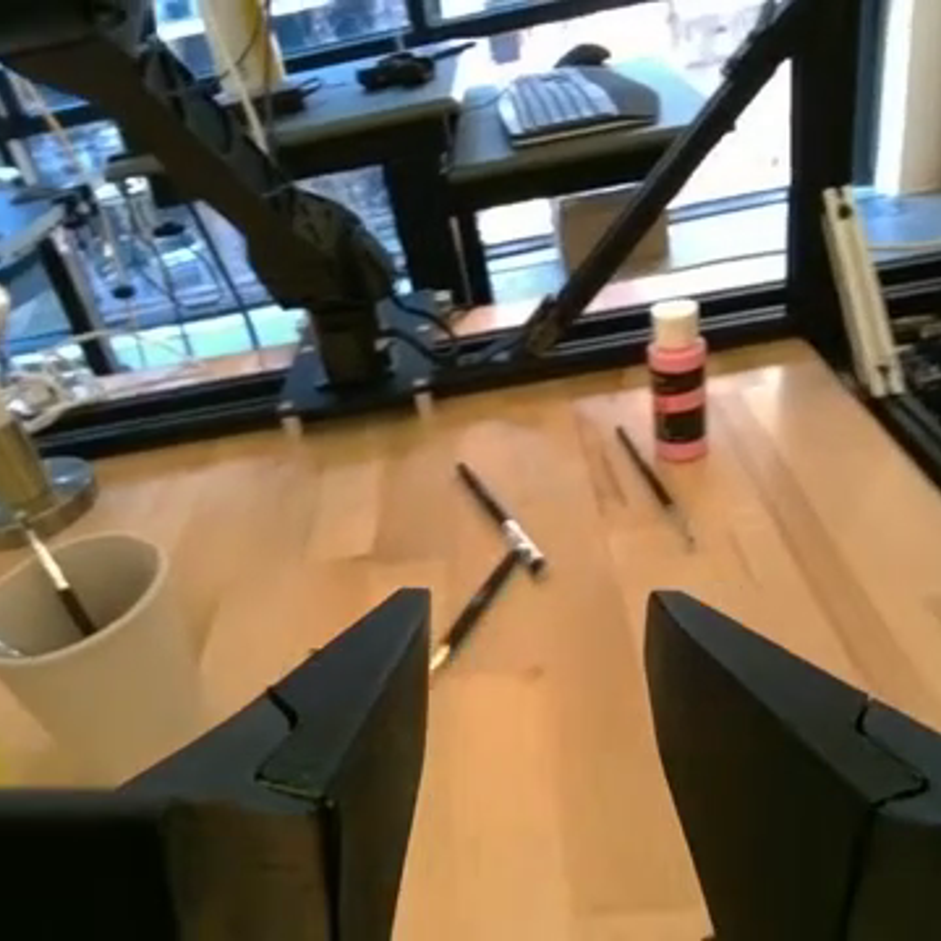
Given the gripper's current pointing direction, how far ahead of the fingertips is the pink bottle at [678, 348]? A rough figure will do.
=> Around 41 centimetres to go.
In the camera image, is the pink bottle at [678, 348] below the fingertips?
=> No.
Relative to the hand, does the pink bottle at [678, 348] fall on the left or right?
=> Confirmed: right.
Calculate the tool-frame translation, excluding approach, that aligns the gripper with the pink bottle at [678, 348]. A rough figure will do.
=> Go 12 centimetres to the right and 4 centimetres down.
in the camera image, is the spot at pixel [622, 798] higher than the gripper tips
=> No.
